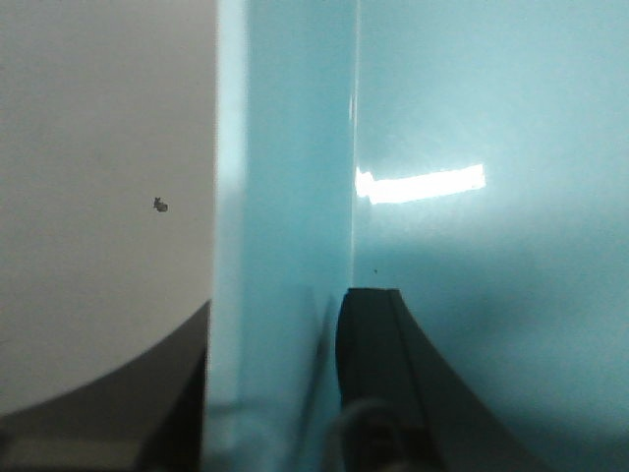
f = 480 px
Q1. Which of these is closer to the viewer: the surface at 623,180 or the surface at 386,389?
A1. surface at 386,389

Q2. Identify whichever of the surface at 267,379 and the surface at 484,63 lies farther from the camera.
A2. surface at 484,63

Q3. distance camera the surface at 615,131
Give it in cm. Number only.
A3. 14.6

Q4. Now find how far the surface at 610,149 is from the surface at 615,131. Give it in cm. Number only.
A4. 0.6

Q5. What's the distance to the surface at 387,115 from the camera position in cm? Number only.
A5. 15.9

